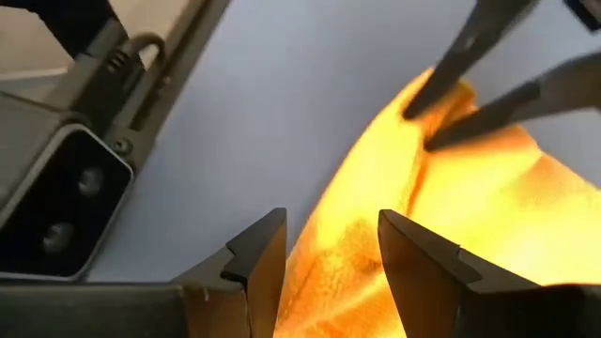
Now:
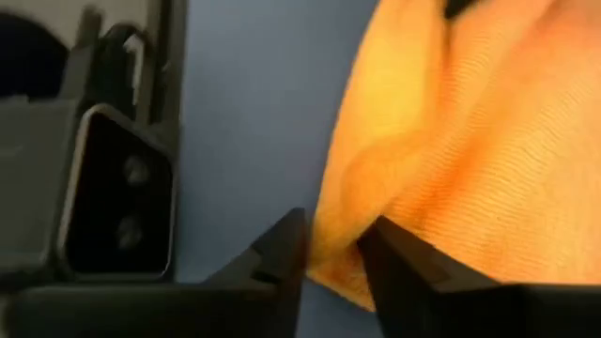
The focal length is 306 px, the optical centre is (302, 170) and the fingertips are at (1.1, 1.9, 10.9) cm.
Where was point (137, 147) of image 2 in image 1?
[101, 158]
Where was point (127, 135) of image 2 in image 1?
[98, 148]
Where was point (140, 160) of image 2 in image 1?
[99, 171]
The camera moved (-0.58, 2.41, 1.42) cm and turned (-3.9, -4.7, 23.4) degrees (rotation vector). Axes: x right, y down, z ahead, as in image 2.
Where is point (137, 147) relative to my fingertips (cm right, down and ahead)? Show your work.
Match in image 1: (101, 158)
Lens distortion: small
Without the rotation = (101, 158) rotated by (3.9, 4.7, -23.4) degrees = (142, 211)
Disparity in y = 211 - 147 = 64 px
Pixels from centre = 211 - 170 = 41 px
Depth = (focal length · move down - pixels from centre · move ahead) / disparity = (306 · 2.41 - 41 · 1.42) / 64 = (737.46 - 58.22) / 64 = 679.24 / 64 = 10.6 cm
Right of the camera = (x - centre x) · depth / focal length = (137 - 302) · 10.6 / 306 = -5.7 cm
Down from the camera = (y - centre y) · depth / focal length = (147 - 170) · 10.6 / 306 = -0.8 cm
From the fingertips = (right, down, depth) - fingertips = (-5.7, -0.8, 10.6) - (1.1, 1.9, 10.9) = (-6.8, -2.7, -0.3) cm
Would the fingertips close on that exact spot? no
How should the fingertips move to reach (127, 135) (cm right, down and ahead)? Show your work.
Match in image 1: (98, 148)
Lens distortion: small
Without the rotation = (98, 148) rotated by (3.9, 4.7, -23.4) degrees = (136, 203)
Disparity in y = 203 - 135 = 68 px
Pixels from centre = 203 - 170 = 33 px
Depth = (focal length · move down - pixels from centre · move ahead) / disparity = (306 · 2.41 - 33 · 1.42) / 68 = (737.46 - 46.86) / 68 = 690.6 / 68 = 10.2 cm
Right of the camera = (x - centre x) · depth / focal length = (127 - 302) · 10.2 / 306 = -5.8 cm
Down from the camera = (y - centre y) · depth / focal length = (135 - 170) · 10.2 / 306 = -1.2 cm
From the fingertips = (right, down, depth) - fingertips = (-5.8, -1.2, 10.2) - (1.1, 1.9, 10.9) = (-6.9, -3.1, -0.7) cm
Would the fingertips close on that exact spot? no
